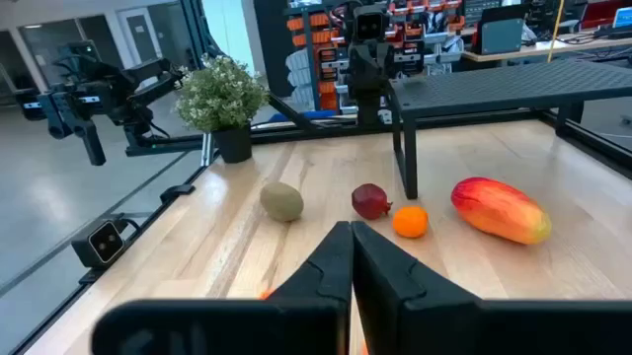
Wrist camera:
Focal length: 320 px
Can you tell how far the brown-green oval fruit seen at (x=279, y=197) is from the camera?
The estimated depth of the brown-green oval fruit seen at (x=279, y=197) from the camera is 44.5 centimeters.
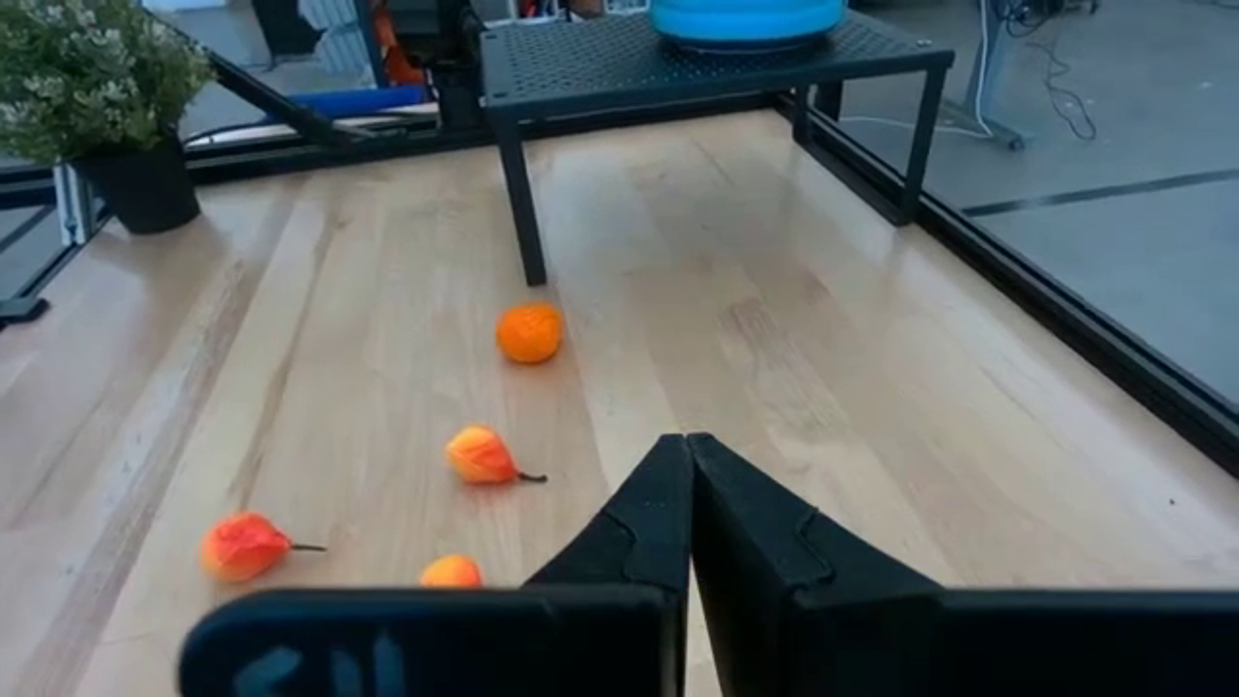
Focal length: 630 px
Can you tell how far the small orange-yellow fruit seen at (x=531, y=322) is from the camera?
The estimated depth of the small orange-yellow fruit seen at (x=531, y=322) from the camera is 39.6 centimeters.
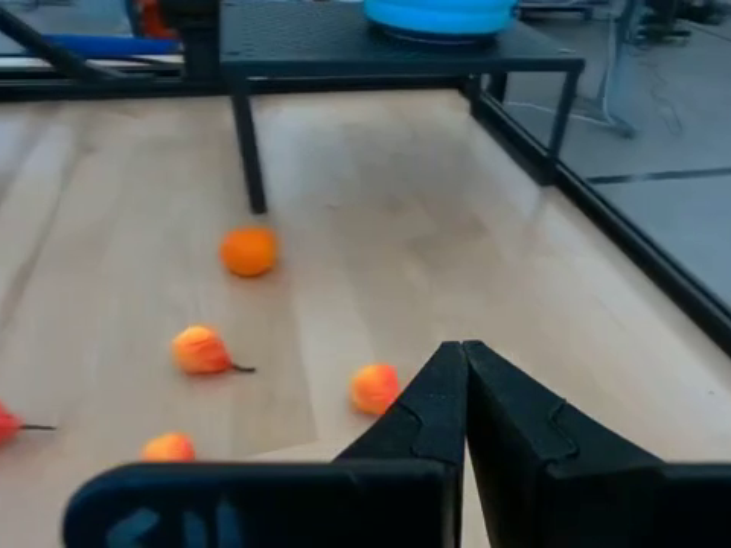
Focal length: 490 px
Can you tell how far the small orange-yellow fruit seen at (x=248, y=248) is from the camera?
The estimated depth of the small orange-yellow fruit seen at (x=248, y=248) from the camera is 37.7 centimeters.
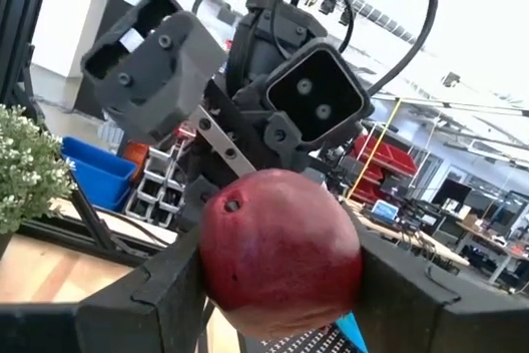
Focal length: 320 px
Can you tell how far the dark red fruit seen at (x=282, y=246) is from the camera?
The estimated depth of the dark red fruit seen at (x=282, y=246) from the camera is 7.8 centimeters.
